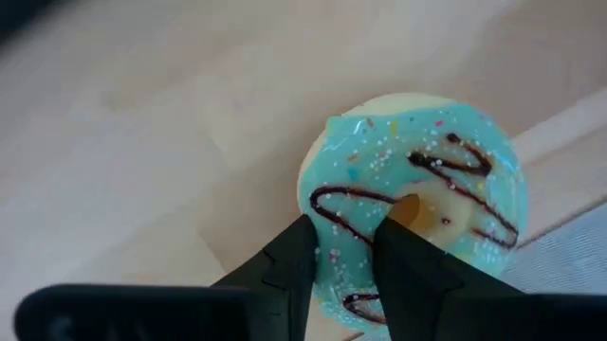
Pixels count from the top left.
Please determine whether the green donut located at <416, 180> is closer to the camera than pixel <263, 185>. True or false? True.
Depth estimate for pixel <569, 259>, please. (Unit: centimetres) Approx. 13.0 cm.
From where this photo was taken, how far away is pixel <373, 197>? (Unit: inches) Approx. 3.4 in.
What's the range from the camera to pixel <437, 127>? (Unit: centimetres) Approx. 8.5 cm.
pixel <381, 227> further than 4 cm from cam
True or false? True.
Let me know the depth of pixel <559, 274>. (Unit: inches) Approx. 5.2 in.
